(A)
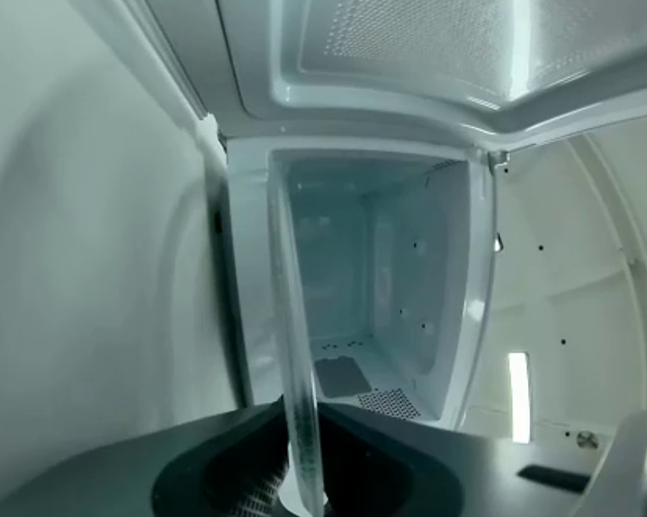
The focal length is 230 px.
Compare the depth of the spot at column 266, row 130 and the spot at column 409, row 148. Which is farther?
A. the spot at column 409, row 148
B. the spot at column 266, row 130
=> A. the spot at column 409, row 148
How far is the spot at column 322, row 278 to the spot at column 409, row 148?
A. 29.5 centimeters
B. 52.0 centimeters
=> A. 29.5 centimeters
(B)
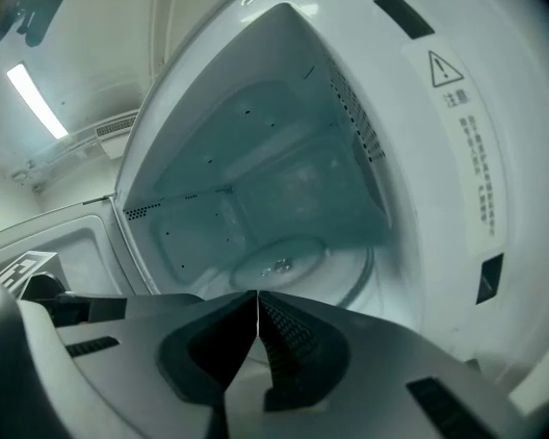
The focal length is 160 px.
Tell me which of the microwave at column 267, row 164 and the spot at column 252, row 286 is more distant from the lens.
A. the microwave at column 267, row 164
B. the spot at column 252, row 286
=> A. the microwave at column 267, row 164
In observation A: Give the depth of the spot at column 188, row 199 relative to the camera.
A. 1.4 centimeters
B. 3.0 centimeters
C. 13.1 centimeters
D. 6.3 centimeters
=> C. 13.1 centimeters
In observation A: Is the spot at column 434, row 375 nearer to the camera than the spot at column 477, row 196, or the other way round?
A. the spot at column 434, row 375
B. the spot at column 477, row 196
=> B. the spot at column 477, row 196
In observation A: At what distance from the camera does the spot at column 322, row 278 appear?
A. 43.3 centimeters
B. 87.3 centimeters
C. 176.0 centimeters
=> A. 43.3 centimeters
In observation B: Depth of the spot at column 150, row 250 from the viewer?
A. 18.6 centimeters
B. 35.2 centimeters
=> A. 18.6 centimeters
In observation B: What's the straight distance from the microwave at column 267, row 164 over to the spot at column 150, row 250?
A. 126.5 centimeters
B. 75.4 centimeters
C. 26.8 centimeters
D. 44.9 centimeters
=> C. 26.8 centimeters
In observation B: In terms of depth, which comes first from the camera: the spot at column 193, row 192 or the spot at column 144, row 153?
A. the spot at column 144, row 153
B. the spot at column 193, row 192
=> A. the spot at column 144, row 153
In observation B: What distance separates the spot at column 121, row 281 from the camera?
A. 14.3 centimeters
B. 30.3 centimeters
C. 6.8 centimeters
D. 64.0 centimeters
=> A. 14.3 centimeters
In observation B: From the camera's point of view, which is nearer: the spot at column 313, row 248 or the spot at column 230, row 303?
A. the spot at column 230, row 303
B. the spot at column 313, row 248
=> A. the spot at column 230, row 303
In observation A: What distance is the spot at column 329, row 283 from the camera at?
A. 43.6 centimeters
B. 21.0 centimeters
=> A. 43.6 centimeters
